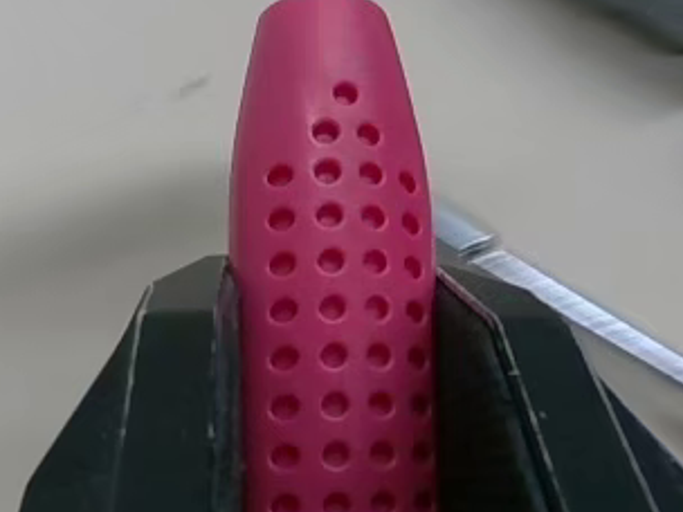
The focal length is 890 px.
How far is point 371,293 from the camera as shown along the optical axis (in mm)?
84

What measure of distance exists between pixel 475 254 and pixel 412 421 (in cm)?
10.7

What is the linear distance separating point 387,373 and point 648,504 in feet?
0.092

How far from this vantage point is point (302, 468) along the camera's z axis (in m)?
0.078

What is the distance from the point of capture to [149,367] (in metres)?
0.066

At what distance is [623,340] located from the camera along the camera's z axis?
0.176 metres

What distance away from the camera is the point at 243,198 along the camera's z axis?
9.0cm

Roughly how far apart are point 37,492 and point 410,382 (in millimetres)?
36

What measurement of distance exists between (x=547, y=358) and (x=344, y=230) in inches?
1.00

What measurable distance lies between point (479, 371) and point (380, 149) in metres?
0.029

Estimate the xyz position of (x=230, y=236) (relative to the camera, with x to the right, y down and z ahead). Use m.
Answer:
(-0.011, -0.002, 0.090)

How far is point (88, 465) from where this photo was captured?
61mm

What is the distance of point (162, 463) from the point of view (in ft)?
0.195

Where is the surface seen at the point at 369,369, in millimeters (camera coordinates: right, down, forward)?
(2, 11, 81)

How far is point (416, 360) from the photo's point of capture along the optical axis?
3.29 inches

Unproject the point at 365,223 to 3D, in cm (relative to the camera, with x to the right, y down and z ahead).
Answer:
(0.2, -0.3, 8.6)

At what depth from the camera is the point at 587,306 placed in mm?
180
